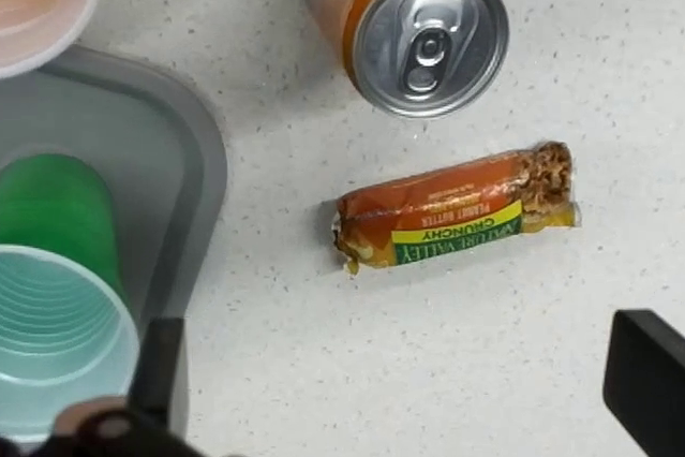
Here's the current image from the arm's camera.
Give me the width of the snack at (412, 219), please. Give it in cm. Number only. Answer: 4.2
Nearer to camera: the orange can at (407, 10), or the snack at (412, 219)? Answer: orange can
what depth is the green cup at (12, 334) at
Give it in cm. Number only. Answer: 35.2
